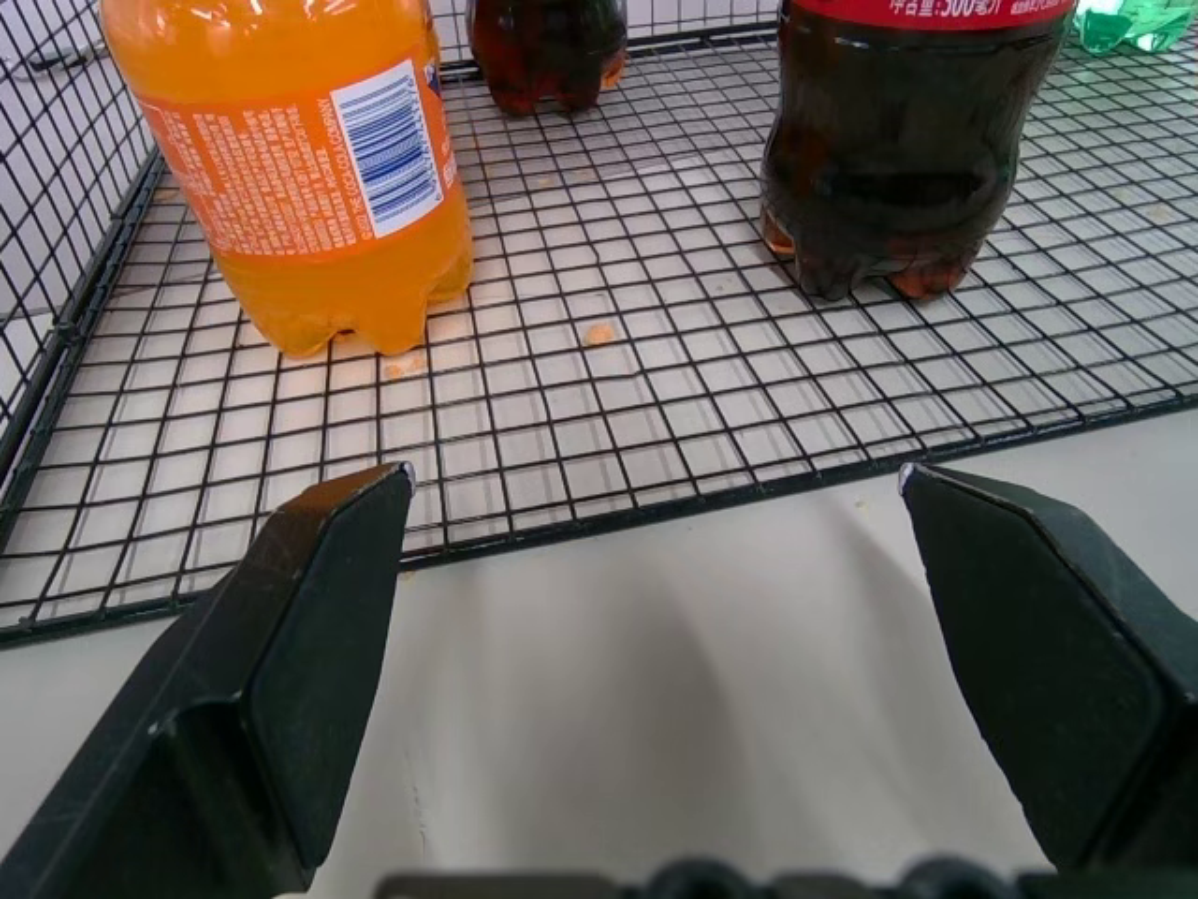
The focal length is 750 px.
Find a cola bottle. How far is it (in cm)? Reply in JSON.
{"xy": [899, 152], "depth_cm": 16.6}
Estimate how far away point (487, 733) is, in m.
0.123
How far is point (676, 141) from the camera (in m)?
0.285
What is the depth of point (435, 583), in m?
0.144
